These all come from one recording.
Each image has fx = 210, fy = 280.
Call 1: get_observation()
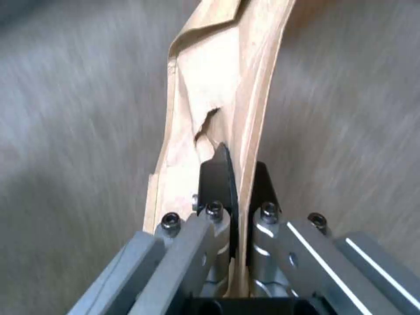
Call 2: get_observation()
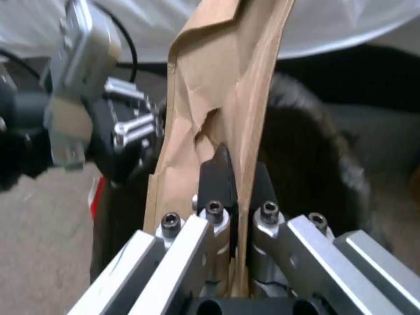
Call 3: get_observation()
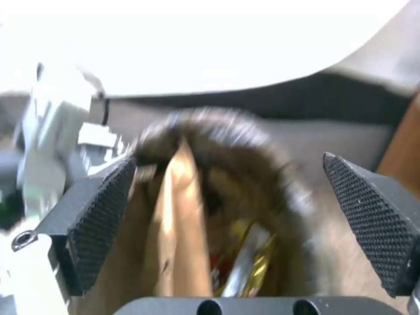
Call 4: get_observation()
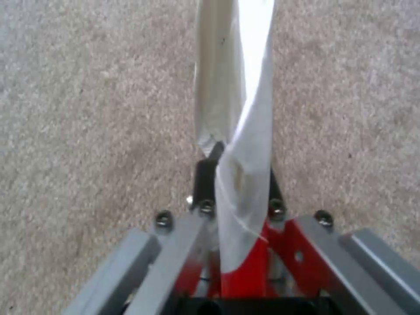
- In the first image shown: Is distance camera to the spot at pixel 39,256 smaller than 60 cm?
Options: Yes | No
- Yes
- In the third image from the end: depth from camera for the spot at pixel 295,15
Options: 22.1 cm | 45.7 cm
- 45.7 cm
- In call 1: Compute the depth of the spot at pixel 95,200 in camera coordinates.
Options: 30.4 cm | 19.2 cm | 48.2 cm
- 30.4 cm
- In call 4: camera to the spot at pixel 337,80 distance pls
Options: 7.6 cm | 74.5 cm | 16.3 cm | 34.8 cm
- 16.3 cm
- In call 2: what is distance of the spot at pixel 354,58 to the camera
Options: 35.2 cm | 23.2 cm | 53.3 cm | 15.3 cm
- 53.3 cm
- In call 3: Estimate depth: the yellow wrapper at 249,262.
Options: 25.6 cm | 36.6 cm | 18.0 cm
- 36.6 cm
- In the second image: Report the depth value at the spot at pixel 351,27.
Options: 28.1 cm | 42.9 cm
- 42.9 cm
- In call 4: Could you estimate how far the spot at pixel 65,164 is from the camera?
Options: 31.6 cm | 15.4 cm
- 15.4 cm
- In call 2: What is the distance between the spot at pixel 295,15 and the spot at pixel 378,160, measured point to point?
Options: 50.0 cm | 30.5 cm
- 50.0 cm
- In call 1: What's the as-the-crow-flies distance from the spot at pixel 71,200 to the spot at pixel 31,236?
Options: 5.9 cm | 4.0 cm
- 5.9 cm
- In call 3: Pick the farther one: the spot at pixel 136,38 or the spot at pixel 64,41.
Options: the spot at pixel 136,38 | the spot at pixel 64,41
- the spot at pixel 64,41
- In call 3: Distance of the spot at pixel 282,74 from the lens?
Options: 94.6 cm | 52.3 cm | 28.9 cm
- 52.3 cm
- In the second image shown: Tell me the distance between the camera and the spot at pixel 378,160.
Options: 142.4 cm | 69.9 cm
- 69.9 cm
